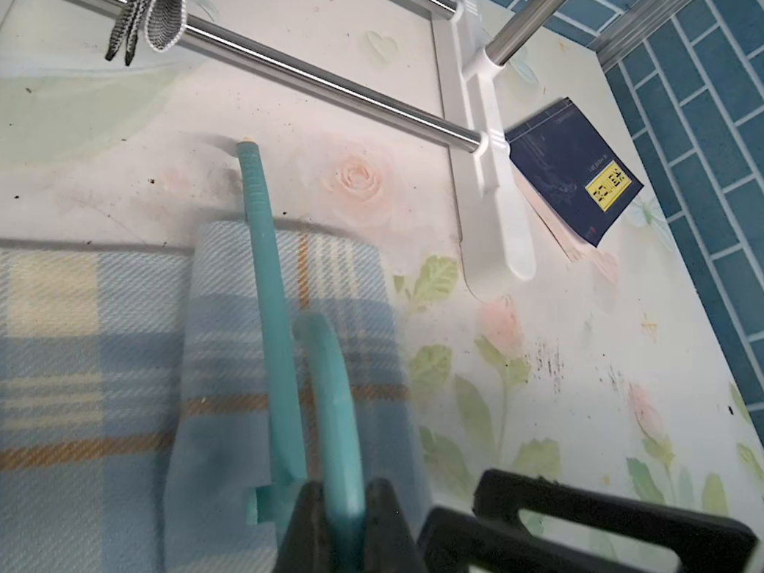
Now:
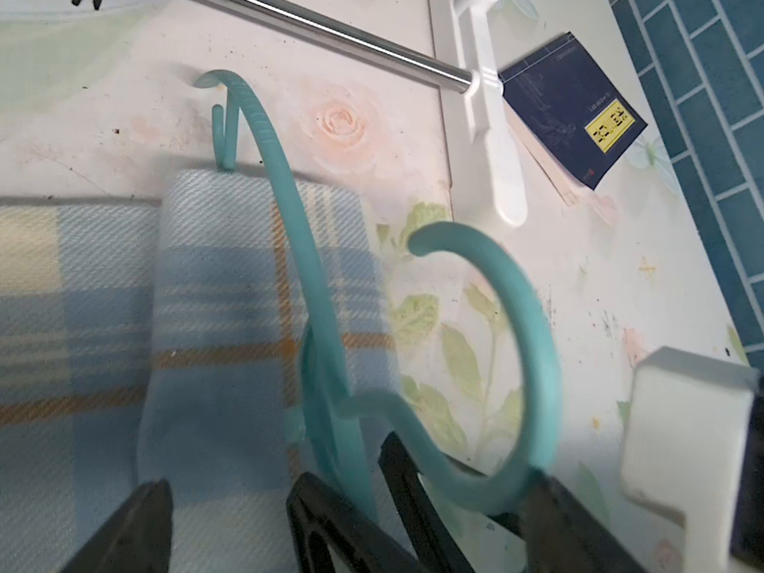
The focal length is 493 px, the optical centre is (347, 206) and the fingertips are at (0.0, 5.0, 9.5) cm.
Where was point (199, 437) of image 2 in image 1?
[226, 486]
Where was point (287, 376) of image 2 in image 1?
[310, 426]
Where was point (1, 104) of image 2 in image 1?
[48, 153]
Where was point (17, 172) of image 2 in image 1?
[59, 218]
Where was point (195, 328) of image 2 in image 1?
[223, 375]
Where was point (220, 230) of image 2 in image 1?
[249, 280]
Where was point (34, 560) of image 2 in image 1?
out of view
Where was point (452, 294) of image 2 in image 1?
[465, 346]
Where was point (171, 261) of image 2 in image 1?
[202, 309]
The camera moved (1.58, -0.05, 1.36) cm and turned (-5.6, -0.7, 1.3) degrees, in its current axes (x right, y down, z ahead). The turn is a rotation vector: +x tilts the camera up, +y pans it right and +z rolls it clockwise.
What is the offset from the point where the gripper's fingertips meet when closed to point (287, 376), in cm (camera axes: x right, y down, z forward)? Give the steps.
Match in image 1: (310, 426)
Lens distortion: small
Without the rotation = (310, 426) rotated by (5.6, 0.7, -1.3) degrees = (322, 371)
Disparity in x = 322 − 287 = 35 px
Pixels from centre = 322 − 347 = -25 px
Depth = (focal length × move right − pixels from centre × move ahead) ÷ disparity = (493 × 1.58 − (-25) × 1.36) ÷ 35 = (778.94 − (-34)) ÷ 35 = 812.94 ÷ 35 = 23.2 cm
Right of the camera ≈ -2.8 cm
Down from the camera ≈ 7.4 cm
Offset = (right, down, depth) − fingertips = (-2.8, 7.4, 23.2) − (0.0, 5.0, 9.5) = (-2.8, 2.4, 13.7) cm
Between the fingers? no
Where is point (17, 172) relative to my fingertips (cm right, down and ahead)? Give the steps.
Match in image 1: (59, 218)
Lens distortion: small
Without the rotation = (59, 218) rotated by (5.6, 0.7, -1.3) degrees = (66, 176)
Disparity in x = 66 − 17 = 49 px
Pixels from centre = 66 − 347 = -281 px
Depth = (focal length × move right − pixels from centre × move ahead) ÷ disparity = (493 × 1.58 − (-281) × 1.36) ÷ 49 = (778.94 − (-382.16)) ÷ 49 = 1161.1 ÷ 49 = 23.7 cm
Right of the camera = (x − centre x) × depth ÷ focal length = (17 − 347) × 23.7 ÷ 493 = -15.9 cm
Down from the camera = (y − centre y) × depth ÷ focal length = (172 − 206) × 23.7 ÷ 493 = -1.6 cm
Offset = (right, down, depth) − fingertips = (-15.9, -1.6, 23.7) − (0.0, 5.0, 9.5) = (-15.9, -6.6, 14.2) cm
Between the fingers? no
